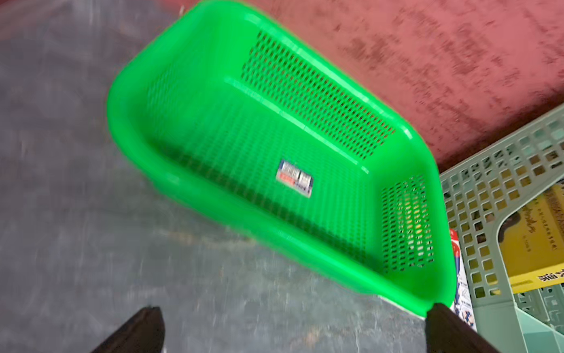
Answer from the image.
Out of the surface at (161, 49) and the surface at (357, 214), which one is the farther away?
surface at (357, 214)

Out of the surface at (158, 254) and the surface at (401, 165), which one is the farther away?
surface at (401, 165)

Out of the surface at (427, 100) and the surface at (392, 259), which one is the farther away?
surface at (427, 100)

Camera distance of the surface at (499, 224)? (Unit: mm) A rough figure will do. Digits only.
407

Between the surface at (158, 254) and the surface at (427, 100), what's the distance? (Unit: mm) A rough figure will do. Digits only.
486

